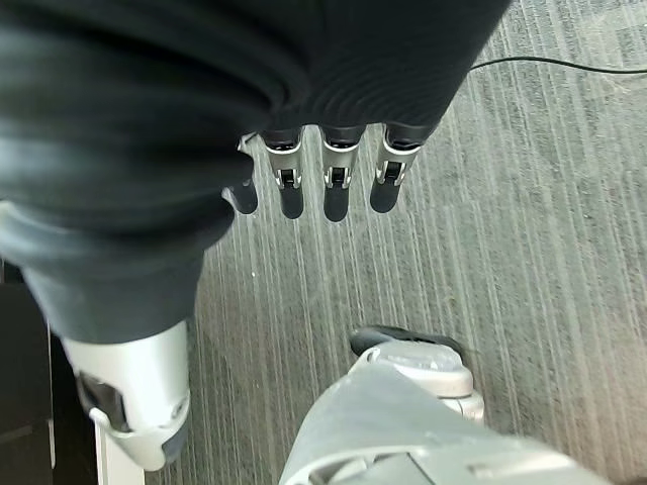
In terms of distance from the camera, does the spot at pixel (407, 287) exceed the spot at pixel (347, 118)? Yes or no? yes
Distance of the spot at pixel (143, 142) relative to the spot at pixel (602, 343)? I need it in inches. 27.0 in
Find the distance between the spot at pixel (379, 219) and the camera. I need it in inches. 24.4 in
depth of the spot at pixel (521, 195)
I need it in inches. 21.7 in
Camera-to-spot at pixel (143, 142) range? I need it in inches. 1.8 in
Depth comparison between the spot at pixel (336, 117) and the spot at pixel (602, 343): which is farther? the spot at pixel (602, 343)
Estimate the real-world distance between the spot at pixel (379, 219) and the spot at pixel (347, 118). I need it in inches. 21.7 in
